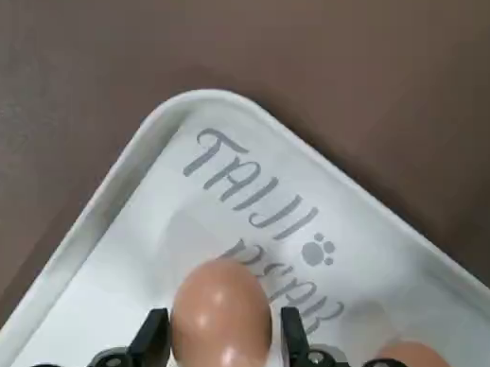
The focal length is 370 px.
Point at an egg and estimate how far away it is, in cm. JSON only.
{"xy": [221, 314], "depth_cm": 14.0}
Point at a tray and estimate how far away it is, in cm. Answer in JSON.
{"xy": [328, 253], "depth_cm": 17.1}
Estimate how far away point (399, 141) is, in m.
0.166
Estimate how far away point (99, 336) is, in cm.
17.7
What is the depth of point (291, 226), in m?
0.168
